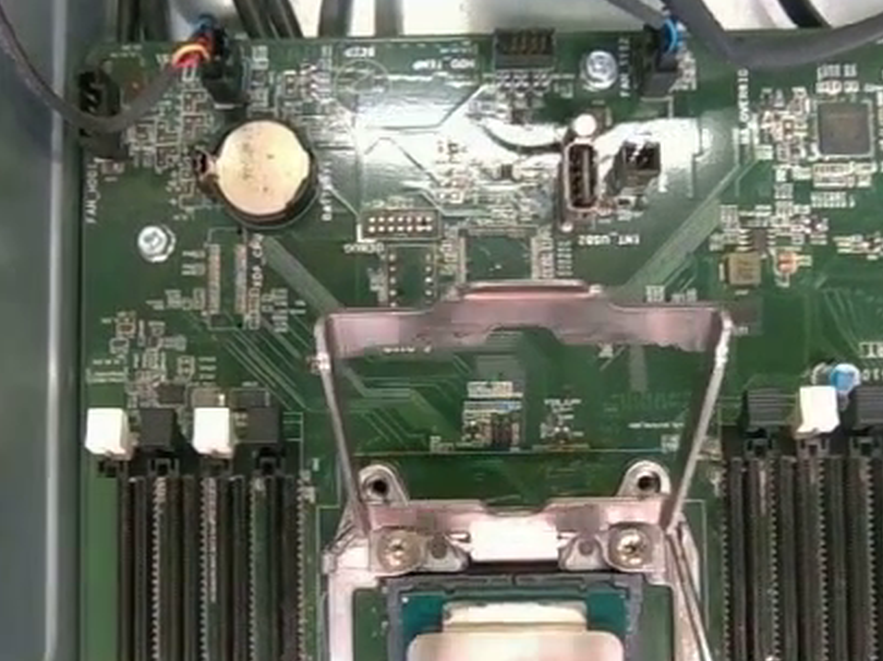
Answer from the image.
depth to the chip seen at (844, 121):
0.18 m.
